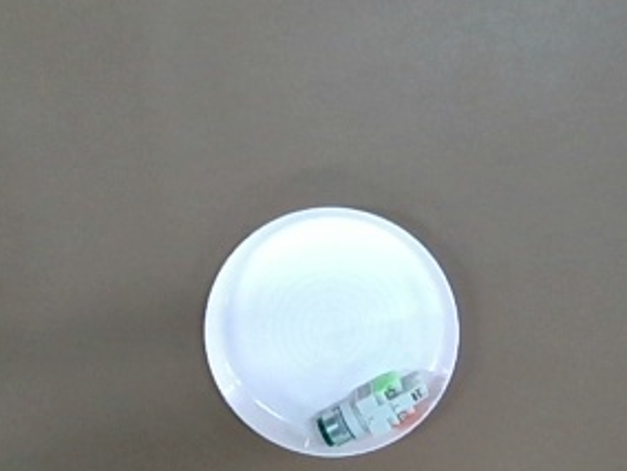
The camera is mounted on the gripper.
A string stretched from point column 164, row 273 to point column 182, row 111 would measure 12 centimeters.
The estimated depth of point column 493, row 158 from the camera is 61 centimeters.
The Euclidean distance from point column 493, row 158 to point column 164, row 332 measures 27 centimeters.
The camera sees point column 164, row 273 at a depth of 64 centimeters.
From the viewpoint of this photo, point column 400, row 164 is 62 centimeters away.
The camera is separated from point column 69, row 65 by 62 centimeters.
